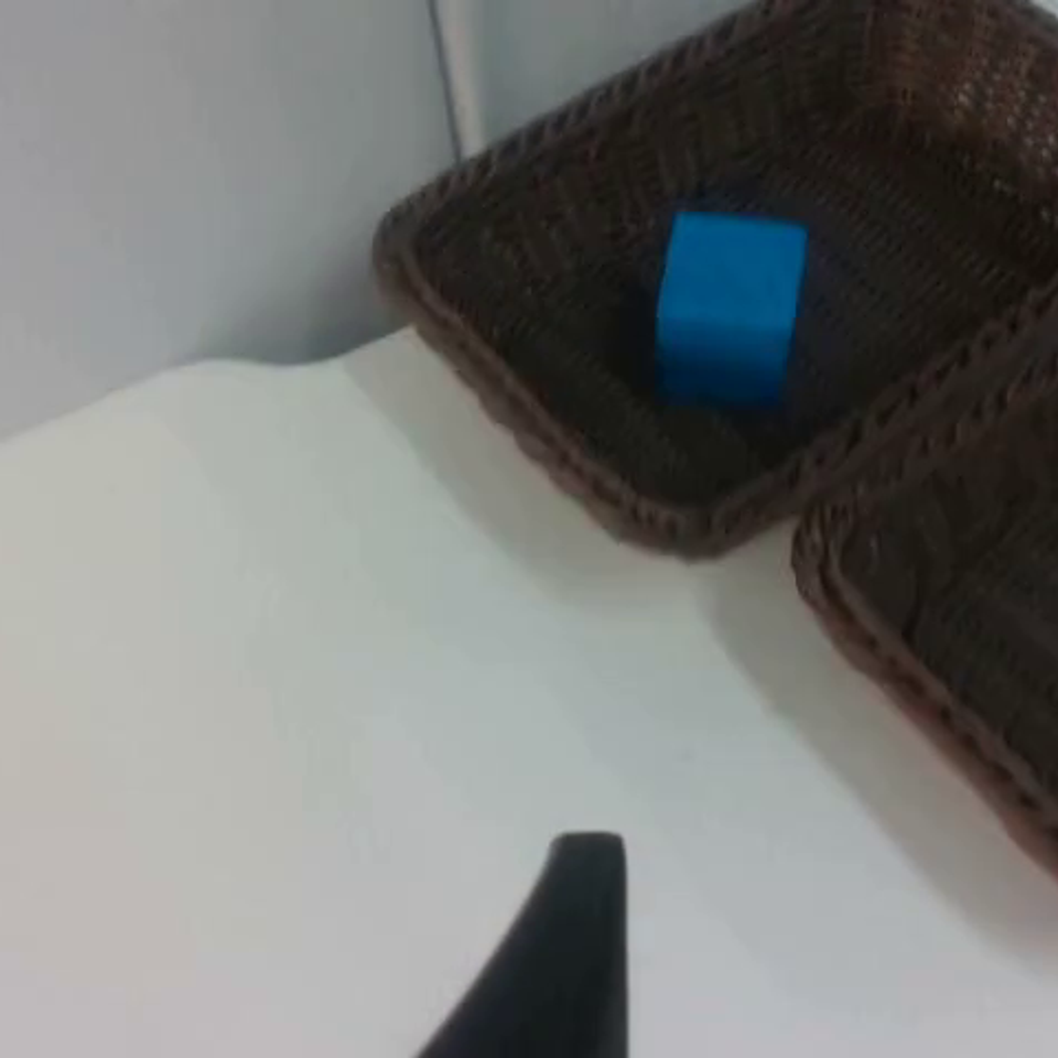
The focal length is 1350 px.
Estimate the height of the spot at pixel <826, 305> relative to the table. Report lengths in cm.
Its height is 1.6 centimeters.

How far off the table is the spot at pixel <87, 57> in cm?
Its height is 15.2 centimeters.

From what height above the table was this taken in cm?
The camera is at 44.6 centimeters.

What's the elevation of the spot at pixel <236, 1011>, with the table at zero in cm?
Its height is 0.0 centimeters.

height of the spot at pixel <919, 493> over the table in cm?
Its height is 5.5 centimeters.

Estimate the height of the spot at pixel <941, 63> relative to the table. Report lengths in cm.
Its height is 4.6 centimeters.

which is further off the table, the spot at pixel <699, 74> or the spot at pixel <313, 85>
It's the spot at pixel <313, 85>.

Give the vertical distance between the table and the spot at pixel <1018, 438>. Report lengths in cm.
Its height is 5.0 centimeters.

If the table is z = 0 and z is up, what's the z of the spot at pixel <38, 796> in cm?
It's 0.0 centimeters up.

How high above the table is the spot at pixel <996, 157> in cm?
Its height is 2.8 centimeters.

